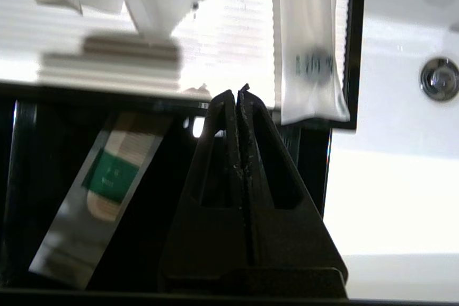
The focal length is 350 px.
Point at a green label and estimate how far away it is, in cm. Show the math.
Pixel: (111, 175)
Endpoints: (92, 167), (129, 187)
Size in pixels = √((129 - 92)² + (187 - 167)²) = 42 px
Actual size ≈ 2.7 cm
Depth = focal length · actual size / size in pixels = 350 · 2.7 / 42 = 22.5 cm
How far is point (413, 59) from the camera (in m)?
0.438
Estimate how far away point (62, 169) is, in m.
0.225
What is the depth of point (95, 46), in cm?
18.0
